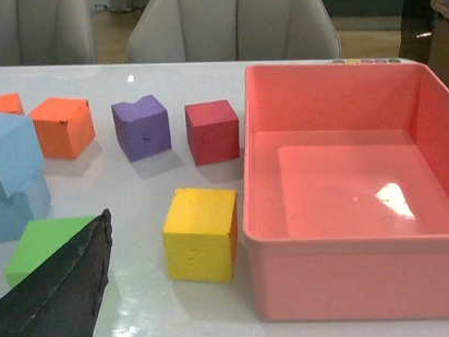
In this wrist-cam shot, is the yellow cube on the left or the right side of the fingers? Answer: left
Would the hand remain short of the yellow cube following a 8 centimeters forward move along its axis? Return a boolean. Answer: True
